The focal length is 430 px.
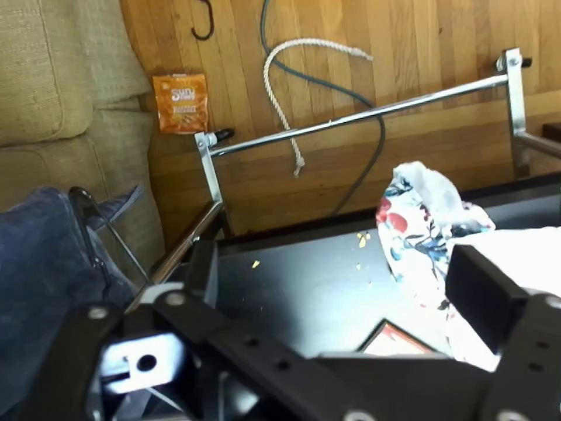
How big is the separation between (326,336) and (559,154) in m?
0.519

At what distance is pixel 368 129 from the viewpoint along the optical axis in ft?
3.625

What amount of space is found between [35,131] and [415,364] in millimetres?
803

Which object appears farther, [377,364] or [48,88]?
[48,88]

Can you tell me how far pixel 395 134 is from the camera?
1.103 metres

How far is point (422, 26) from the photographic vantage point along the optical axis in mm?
1020

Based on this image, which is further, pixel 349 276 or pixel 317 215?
pixel 317 215

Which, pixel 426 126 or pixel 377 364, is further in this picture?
pixel 426 126

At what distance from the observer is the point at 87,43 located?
877 millimetres

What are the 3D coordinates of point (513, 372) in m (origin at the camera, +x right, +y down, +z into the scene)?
(0.045, 0.031, 0.086)

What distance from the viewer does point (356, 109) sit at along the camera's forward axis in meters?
1.091

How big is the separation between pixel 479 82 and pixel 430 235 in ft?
1.519

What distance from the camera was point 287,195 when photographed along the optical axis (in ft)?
3.853

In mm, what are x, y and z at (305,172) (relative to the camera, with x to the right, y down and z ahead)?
(66, -101, 1152)

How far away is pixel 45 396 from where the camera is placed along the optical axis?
3.12 inches

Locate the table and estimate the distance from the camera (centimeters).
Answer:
(277, 303), 77.4 centimeters

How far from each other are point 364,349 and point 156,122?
2.595ft

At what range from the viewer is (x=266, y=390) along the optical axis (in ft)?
0.259
